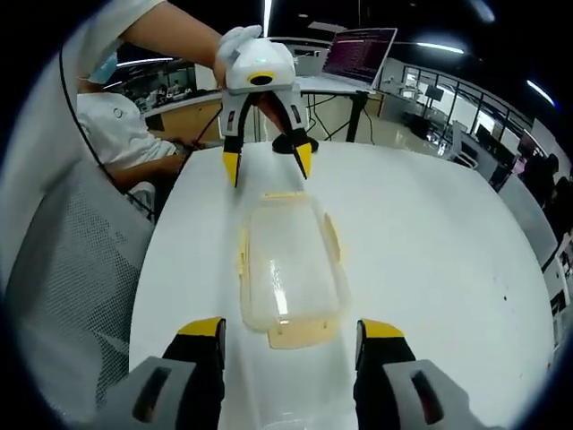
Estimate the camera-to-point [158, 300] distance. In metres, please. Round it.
Approx. 0.17 m.
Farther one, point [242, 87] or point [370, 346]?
Point [242, 87].
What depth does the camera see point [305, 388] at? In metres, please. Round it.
Approx. 0.12 m.
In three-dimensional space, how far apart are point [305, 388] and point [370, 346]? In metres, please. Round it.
Approx. 0.11 m.
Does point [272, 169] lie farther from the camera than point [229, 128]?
Yep.
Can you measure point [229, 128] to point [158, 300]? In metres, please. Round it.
Approx. 0.23 m.
